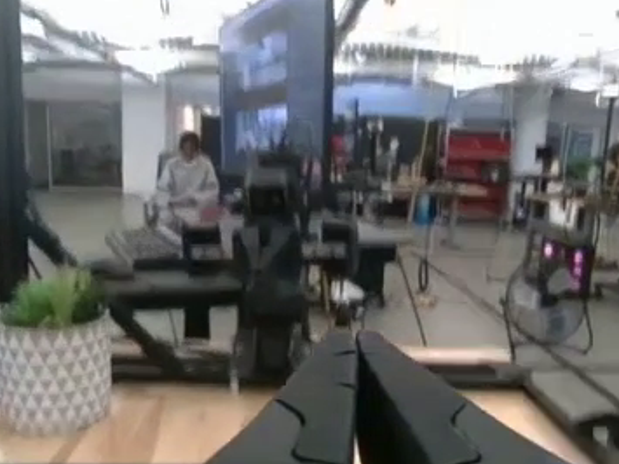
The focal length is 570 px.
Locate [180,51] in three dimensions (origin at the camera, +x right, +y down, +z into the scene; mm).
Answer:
(-1095, -1527, 4865)

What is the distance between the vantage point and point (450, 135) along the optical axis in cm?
531.6

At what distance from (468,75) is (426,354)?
15.648 feet

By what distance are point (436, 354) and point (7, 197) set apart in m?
0.683

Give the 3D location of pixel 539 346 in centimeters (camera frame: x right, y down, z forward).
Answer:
(145.9, 72.6, 359.1)

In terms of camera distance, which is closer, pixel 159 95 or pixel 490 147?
pixel 159 95

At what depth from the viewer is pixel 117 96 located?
4.832 meters

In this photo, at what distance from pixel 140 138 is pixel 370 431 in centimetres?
509.3

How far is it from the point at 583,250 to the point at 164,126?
3.491 meters

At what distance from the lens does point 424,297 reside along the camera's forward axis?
4601mm

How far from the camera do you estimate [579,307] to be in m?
3.665

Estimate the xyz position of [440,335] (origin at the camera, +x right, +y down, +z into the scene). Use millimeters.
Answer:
(848, 676, 3683)

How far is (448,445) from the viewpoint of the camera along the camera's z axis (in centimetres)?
6.2

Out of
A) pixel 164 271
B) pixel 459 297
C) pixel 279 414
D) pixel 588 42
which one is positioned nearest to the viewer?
pixel 279 414

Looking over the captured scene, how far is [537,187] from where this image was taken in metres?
5.332

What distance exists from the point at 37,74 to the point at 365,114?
2823mm

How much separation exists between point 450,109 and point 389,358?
5.475 meters

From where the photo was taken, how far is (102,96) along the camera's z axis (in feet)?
15.793

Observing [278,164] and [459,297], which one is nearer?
[278,164]

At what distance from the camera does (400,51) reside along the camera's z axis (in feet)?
16.951

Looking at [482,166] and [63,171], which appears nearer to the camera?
[63,171]

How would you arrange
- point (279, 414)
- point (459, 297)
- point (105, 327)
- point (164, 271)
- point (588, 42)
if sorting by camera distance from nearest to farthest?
point (279, 414) < point (105, 327) < point (164, 271) < point (459, 297) < point (588, 42)

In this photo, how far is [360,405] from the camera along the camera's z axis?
0.085 metres
